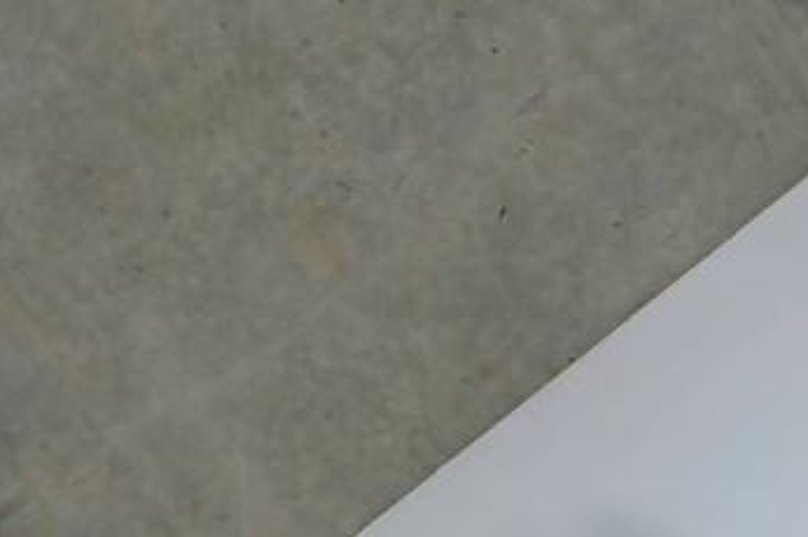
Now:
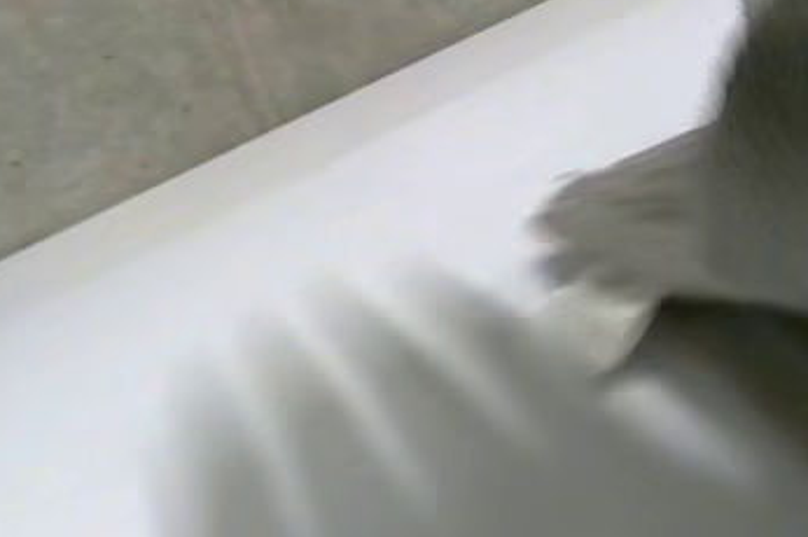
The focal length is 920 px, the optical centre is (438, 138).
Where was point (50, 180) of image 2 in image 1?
[651, 235]
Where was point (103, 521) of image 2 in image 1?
out of view
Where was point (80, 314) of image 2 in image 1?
out of view
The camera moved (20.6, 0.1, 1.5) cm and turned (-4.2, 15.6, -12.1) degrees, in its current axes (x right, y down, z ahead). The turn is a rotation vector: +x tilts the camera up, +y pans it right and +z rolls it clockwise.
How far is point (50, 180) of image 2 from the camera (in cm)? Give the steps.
In image 1: (651, 235)
Lens distortion: small
Corrected for the turn = (651, 235) rotated by (4.2, -15.6, 12.1) degrees = (381, 181)
Parallax in x = 381 - 50 = 331 px
Pixels from centre = 381 - 438 = -57 px
Depth = (focal length × move right - pixels from centre × move ahead) / parallax = (920 × 20.6 - (-57) × 1.5) / 331 = (18952 - (-85.5)) / 331 = 19037.5 / 331 = 57.5 cm
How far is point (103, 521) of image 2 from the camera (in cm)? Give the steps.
In image 1: out of view, so can't triangulate
Depth by eye ≈ 21.4 cm
